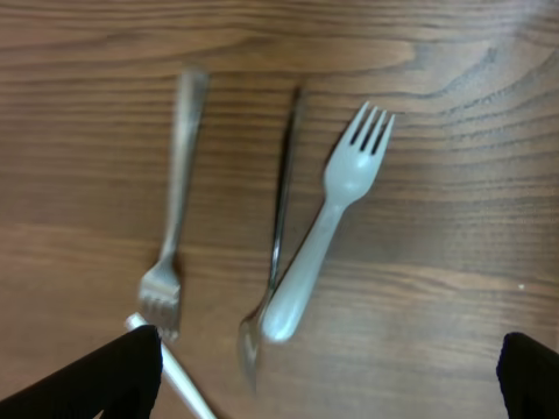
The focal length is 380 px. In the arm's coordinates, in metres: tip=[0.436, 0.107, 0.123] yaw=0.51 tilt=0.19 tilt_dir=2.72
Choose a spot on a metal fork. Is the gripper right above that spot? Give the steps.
Metal fork: at (158, 284)
Where the gripper would land: (356, 203)
Offset right in the picture ≈ -0.125 m
Offset up in the picture ≈ -0.058 m
Picture right, in the arm's axes = (cos(yaw), sin(yaw)) = (cos(0.51), sin(0.51)) = (0.873, 0.488)
Picture up, in the arm's axes = (-sin(yaw), cos(yaw)) = (-0.488, 0.873)
Move = offset right × picture right + offset up × picture up = -0.125 × (0.873, 0.488) + (-0.058) × (-0.488, 0.873) = (-0.081, -0.112) m
New position = tip + move = (0.436, 0.107) + (-0.081, -0.112) = (0.355, -0.005) m
Length of the move = √((-0.081)² + (-0.112)²) = 0.138 m
Lined up (within 0.02 m)? 0.138 ≥ 0.02, so no
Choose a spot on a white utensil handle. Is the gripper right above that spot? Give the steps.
White utensil handle: at (288, 304)
Where the gripper would land: (356, 203)
Offset right in the picture ≈ -0.042 m
Offset up in the picture ≈ -0.068 m
Picture right, in the arm's axes = (cos(yaw), sin(yaw)) = (cos(0.51), sin(0.51)) = (0.873, 0.488)
Picture up, in the arm's axes = (-sin(yaw), cos(yaw)) = (-0.488, 0.873)
Move = offset right × picture right + offset up × picture up = -0.042 × (0.873, 0.488) + (-0.068) × (-0.488, 0.873) = (-0.003, -0.080) m
New position = tip + move = (0.436, 0.107) + (-0.003, -0.080) = (0.433, 0.027) m
Length of the move = √((-0.003)² + (-0.080)²) = 0.080 m
Lined up (within 0.02 m)? 0.080 ≥ 0.02, so no
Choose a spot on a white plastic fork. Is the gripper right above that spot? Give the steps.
White plastic fork: at (358, 155)
Where the gripper would land: (356, 203)
Offset right in the picture ≈ 0.000 m
Offset up in the picture ≈ 0.029 m
Picture right, in the arm's axes = (cos(yaw), sin(yaw)) = (cos(0.51), sin(0.51)) = (0.873, 0.488)
Picture up, in the arm's axes = (-sin(yaw), cos(yaw)) = (-0.488, 0.873)
Move = offset right × picture right + offset up × picture up = 0.000 × (0.873, 0.488) + 0.029 × (-0.488, 0.873) = (-0.014, 0.025) m
New position = tip + move = (0.436, 0.107) + (-0.014, 0.025) = (0.422, 0.132) m
Length of the move = √((-0.014)² + 0.025²) = 0.029 m
Lined up (within 0.02 m)? 0.029 ≥ 0.02, so no
